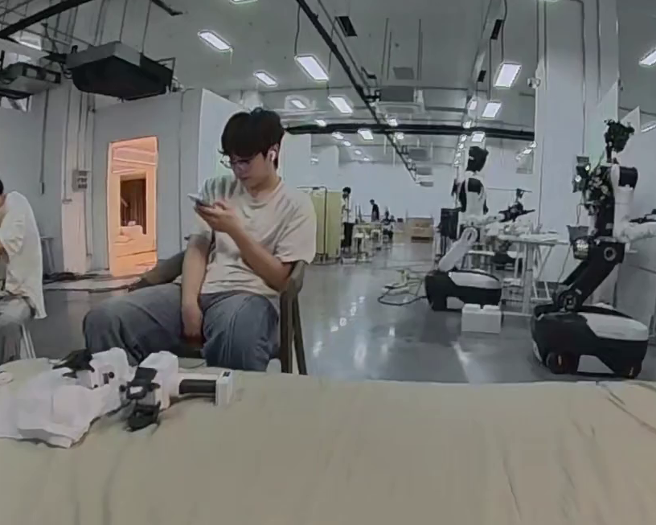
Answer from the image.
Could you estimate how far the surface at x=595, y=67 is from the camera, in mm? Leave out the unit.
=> 5135
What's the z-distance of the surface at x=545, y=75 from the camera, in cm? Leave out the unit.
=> 539.3
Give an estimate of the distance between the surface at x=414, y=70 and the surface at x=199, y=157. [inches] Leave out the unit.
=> 158.1
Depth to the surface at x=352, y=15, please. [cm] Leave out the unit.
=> 720.4
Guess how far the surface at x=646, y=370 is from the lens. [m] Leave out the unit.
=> 2.295
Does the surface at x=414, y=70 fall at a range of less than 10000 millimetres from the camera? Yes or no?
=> yes
